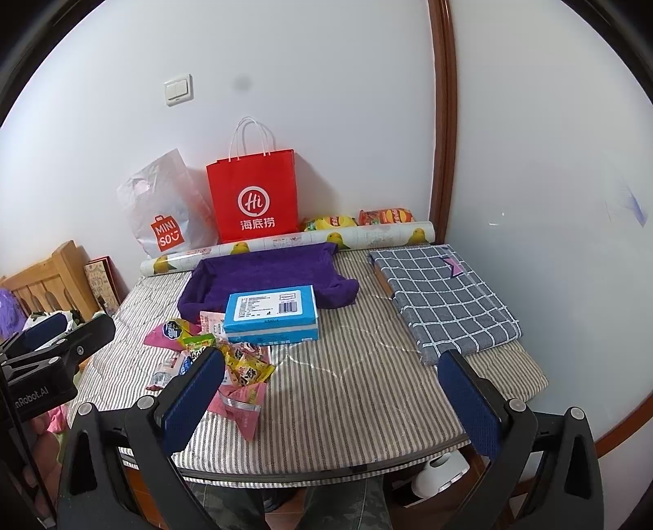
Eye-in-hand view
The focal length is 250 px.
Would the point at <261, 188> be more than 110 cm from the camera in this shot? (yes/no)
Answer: No.
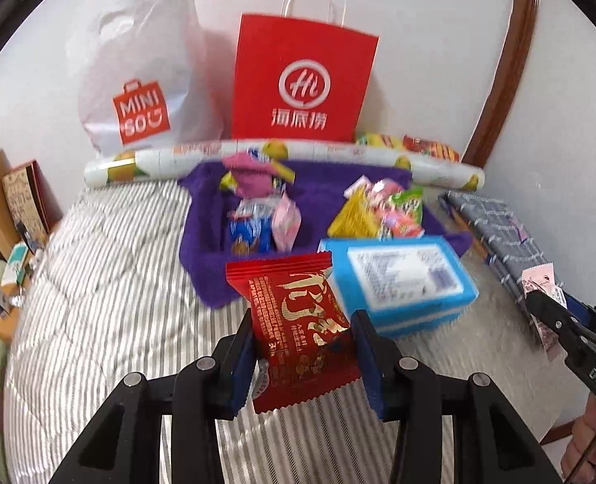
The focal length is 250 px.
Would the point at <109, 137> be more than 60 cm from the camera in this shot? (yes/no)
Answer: No.
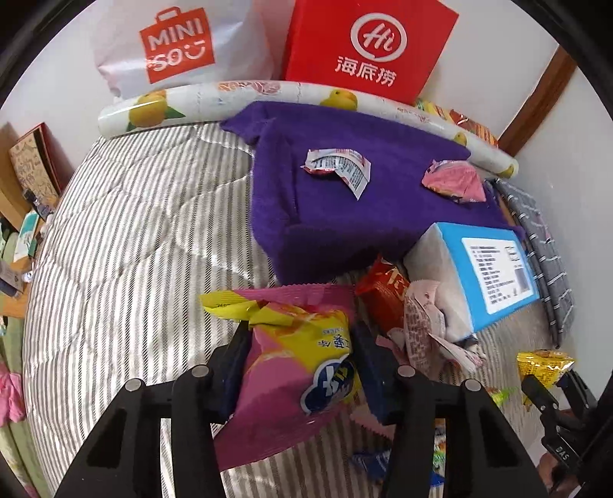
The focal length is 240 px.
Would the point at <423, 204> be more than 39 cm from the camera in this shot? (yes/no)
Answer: No.
